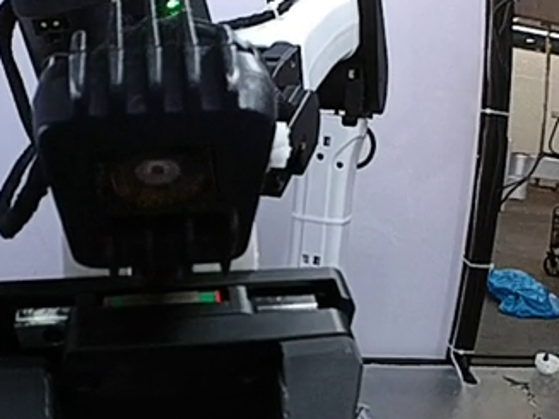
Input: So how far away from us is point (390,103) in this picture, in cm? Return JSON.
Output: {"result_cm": 74.6}
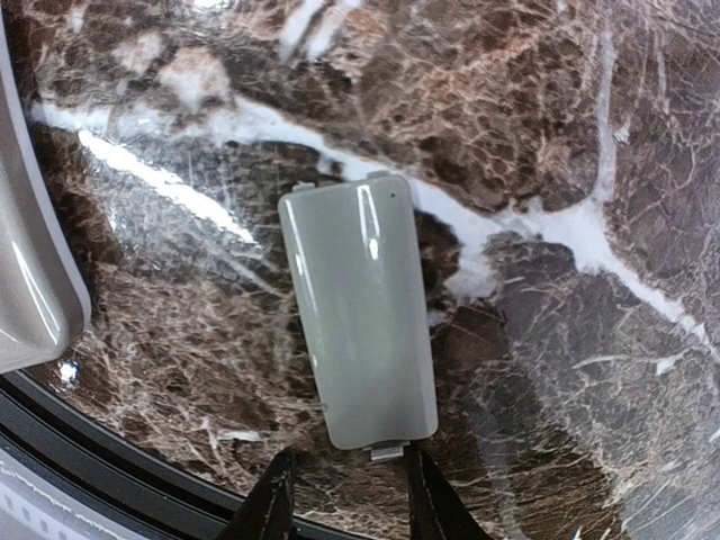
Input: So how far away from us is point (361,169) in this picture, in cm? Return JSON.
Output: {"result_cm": 6.8}
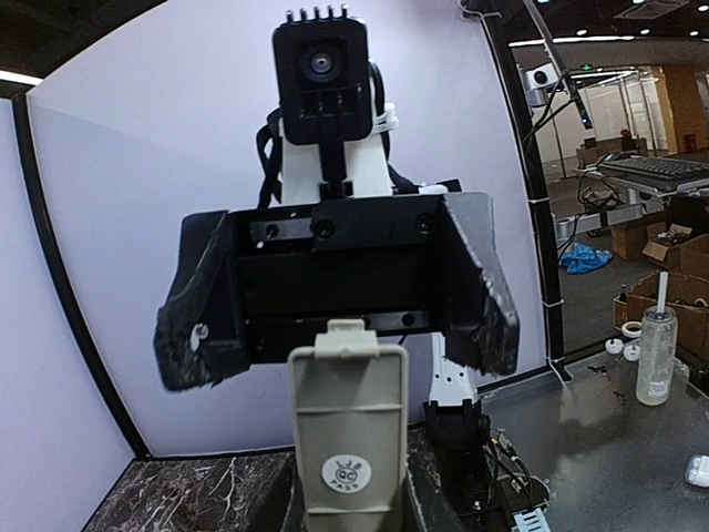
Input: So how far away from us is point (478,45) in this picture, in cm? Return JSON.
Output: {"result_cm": 56.5}
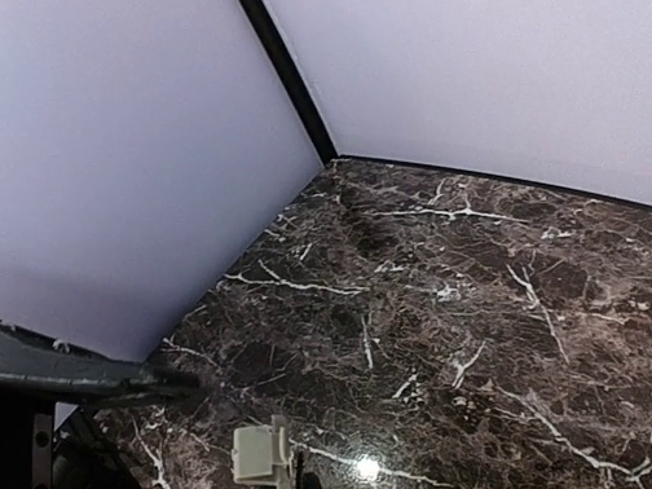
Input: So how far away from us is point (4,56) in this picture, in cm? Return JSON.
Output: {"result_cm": 48.1}
